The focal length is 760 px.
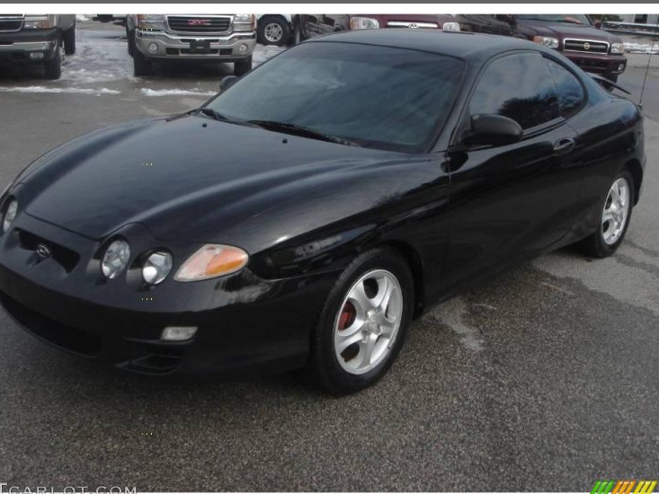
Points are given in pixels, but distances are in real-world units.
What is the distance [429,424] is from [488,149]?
1479 millimetres

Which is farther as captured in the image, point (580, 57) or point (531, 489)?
point (580, 57)

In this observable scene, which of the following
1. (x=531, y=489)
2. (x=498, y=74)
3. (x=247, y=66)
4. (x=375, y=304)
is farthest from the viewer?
(x=247, y=66)

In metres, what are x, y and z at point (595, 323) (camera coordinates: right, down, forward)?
(1.48, 0.43, 4.27)

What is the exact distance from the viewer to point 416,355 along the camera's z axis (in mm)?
3758

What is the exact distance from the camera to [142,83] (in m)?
12.1

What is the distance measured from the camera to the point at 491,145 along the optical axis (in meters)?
3.85

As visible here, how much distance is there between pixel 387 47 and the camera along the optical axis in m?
4.23

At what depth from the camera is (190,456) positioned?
2.85 m

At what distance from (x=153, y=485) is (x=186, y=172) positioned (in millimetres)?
1326

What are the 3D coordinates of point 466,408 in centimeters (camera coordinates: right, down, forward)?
(59, 70, 330)

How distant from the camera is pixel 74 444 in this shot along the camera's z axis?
286 centimetres

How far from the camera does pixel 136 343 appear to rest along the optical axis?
9.07 feet

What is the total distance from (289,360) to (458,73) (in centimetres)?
183

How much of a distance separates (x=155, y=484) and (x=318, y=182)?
1.34 metres

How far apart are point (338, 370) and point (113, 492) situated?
102 cm

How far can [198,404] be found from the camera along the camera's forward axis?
10.5 feet

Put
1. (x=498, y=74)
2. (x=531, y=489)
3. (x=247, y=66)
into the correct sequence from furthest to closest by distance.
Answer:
1. (x=247, y=66)
2. (x=498, y=74)
3. (x=531, y=489)

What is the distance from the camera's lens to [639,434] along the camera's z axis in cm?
320

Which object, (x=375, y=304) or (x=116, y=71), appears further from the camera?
(x=116, y=71)

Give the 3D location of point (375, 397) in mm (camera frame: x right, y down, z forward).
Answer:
(201, 661, 3348)

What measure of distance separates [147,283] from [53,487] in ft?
2.54
